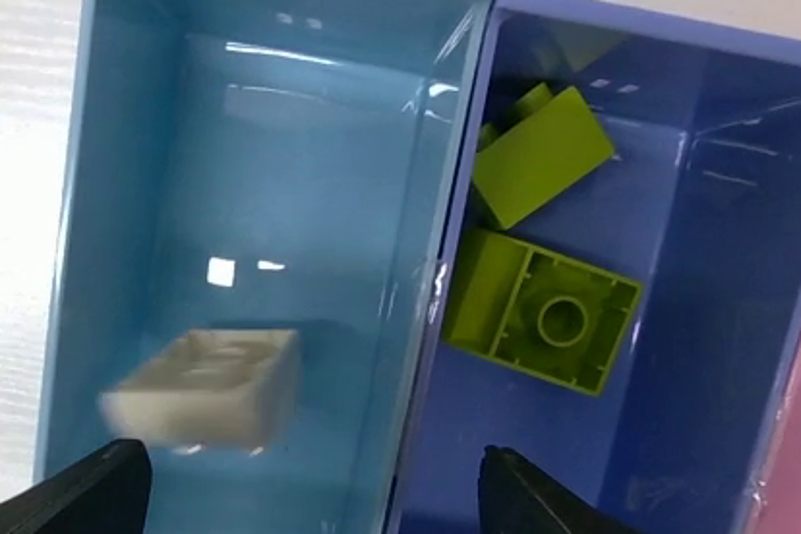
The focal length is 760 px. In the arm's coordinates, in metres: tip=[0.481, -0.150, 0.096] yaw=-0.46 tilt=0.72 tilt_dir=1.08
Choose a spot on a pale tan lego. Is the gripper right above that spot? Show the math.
Pale tan lego: pixel (209, 389)
Where the gripper would land: (309, 390)
Offset right in the image: about -0.021 m
Offset up in the image: about 0.012 m
Image right, in the arm's axes = (cos(yaw), sin(yaw)) = (cos(-0.46), sin(-0.46)) = (0.896, -0.444)
Image up, in the arm's axes = (-sin(yaw), cos(yaw)) = (0.444, 0.896)
Move = offset right * image right + offset up * image up = -0.021 * (0.896, -0.444) + 0.012 * (0.444, 0.896) = (-0.013, 0.020) m
Goal = tip + move = (0.481, -0.150) + (-0.013, 0.020) = (0.468, -0.130) m
Length of the move = sqrt((-0.013)^2 + 0.020^2) = 0.024 m
Lined up (within 0.02 m)? 0.024 >= 0.02, so no
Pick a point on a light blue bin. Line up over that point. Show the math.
Light blue bin: pixel (122, 196)
Where the gripper would land: (309, 390)
Offset right in the image: about -0.042 m
Offset up in the image: about 0.054 m
Image right, in the arm's axes = (cos(yaw), sin(yaw)) = (cos(-0.46), sin(-0.46)) = (0.896, -0.444)
Image up, in the arm's axes = (-sin(yaw), cos(yaw)) = (0.444, 0.896)
Move = offset right * image right + offset up * image up = -0.042 * (0.896, -0.444) + 0.054 * (0.444, 0.896) = (-0.014, 0.067) m
Goal = tip + move = (0.481, -0.150) + (-0.014, 0.067) = (0.467, -0.083) m
Length of the move = sqrt((-0.014)^2 + 0.067^2) = 0.068 m
Lined up before the move (within 0.02 m)? 0.068 >= 0.02, so no
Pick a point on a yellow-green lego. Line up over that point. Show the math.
Yellow-green lego: pixel (552, 308)
Where the gripper would land: (309, 390)
Offset right in the image: about 0.064 m
Offset up in the image: about 0.026 m
Image right, in the arm's axes = (cos(yaw), sin(yaw)) = (cos(-0.46), sin(-0.46)) = (0.896, -0.444)
Image up, in the arm's axes = (-sin(yaw), cos(yaw)) = (0.444, 0.896)
Move = offset right * image right + offset up * image up = 0.064 * (0.896, -0.444) + 0.026 * (0.444, 0.896) = (0.069, -0.005) m
Goal = tip + move = (0.481, -0.150) + (0.069, -0.005) = (0.550, -0.155) m
Length of the move = sqrt(0.069^2 + (-0.005)^2) = 0.069 m
Lined up before the move (within 0.02 m)? 0.069 >= 0.02, so no
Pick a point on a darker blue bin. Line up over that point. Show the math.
Darker blue bin: pixel (722, 293)
Where the gripper would land: (309, 390)
Offset right in the image: about 0.098 m
Offset up in the image: about 0.032 m
Image right, in the arm's axes = (cos(yaw), sin(yaw)) = (cos(-0.46), sin(-0.46)) = (0.896, -0.444)
Image up, in the arm's axes = (-sin(yaw), cos(yaw)) = (0.444, 0.896)
Move = offset right * image right + offset up * image up = 0.098 * (0.896, -0.444) + 0.032 * (0.444, 0.896) = (0.102, -0.015) m
Goal = tip + move = (0.481, -0.150) + (0.102, -0.015) = (0.583, -0.165) m
Length of the move = sqrt(0.102^2 + (-0.015)^2) = 0.103 m
Lined up before the move (within 0.02 m)? 0.103 >= 0.02, so no
